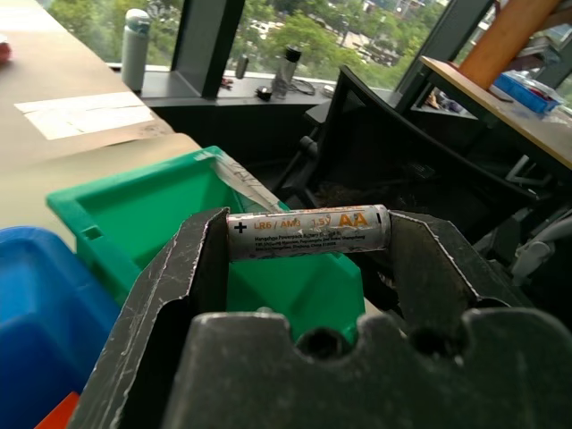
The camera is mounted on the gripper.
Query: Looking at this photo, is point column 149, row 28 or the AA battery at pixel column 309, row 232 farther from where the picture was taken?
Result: point column 149, row 28
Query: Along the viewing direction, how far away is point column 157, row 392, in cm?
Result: 6.3 cm
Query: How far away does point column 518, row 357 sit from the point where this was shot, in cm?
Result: 5.5 cm
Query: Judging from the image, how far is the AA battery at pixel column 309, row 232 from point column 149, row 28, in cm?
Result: 103.8 cm
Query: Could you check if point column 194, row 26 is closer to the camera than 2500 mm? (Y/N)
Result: Y
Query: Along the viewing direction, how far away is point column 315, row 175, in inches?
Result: 35.8 in
